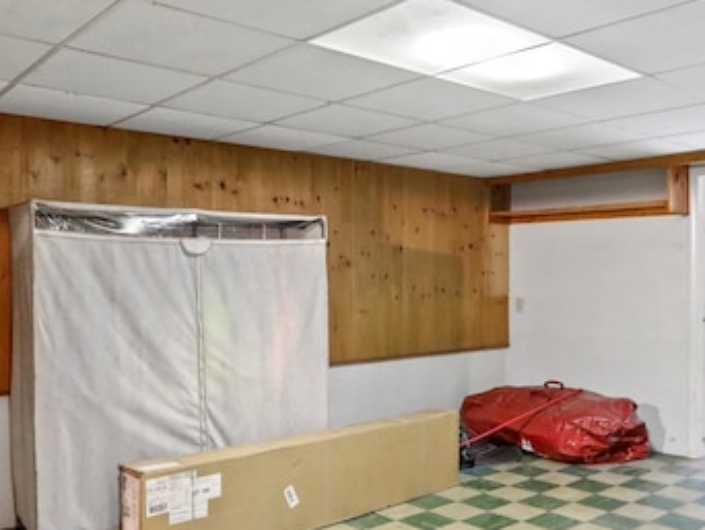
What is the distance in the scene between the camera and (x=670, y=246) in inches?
228

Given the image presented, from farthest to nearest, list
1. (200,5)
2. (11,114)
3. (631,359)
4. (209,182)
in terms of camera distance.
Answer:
(631,359)
(209,182)
(11,114)
(200,5)

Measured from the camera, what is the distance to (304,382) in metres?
4.72

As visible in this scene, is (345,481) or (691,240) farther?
(691,240)

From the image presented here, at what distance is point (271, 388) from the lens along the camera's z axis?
15.0 feet

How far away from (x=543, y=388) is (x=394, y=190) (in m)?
2.15

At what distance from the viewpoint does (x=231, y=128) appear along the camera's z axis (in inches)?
183

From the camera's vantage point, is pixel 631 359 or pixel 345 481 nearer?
pixel 345 481

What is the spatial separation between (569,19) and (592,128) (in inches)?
80.4

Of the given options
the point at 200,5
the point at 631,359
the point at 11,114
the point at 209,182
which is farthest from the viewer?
the point at 631,359

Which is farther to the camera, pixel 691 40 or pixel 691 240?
pixel 691 240

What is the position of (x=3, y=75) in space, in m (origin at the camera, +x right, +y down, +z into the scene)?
(-1.62, -0.88, 3.48)

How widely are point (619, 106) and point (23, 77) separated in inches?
122

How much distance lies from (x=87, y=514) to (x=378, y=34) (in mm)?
2927

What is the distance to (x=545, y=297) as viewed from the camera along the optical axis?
6.77m

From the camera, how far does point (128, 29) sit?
287 cm

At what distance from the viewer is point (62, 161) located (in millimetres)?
4471

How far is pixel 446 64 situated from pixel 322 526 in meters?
2.67

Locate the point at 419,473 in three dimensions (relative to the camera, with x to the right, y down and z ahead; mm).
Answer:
(454, 1393, 4697)

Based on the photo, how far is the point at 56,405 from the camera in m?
3.82

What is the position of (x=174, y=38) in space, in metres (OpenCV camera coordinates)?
(-0.71, -0.91, 2.95)

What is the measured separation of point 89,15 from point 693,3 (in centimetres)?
218

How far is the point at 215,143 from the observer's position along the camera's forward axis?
16.7 feet
